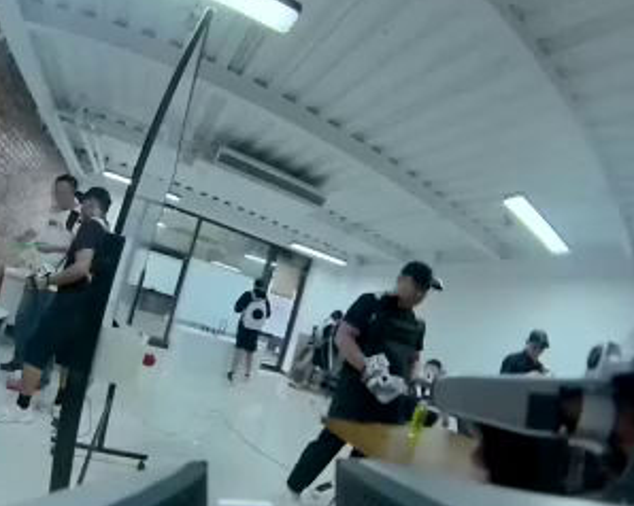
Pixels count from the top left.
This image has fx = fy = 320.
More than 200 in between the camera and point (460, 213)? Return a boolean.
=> false
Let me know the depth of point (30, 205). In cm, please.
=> 263.7 cm
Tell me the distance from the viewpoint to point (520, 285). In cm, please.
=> 350.7 cm
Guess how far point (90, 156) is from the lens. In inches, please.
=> 135.4 in
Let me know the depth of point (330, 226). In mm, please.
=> 4405 mm
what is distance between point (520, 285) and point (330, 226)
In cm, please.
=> 243.5 cm
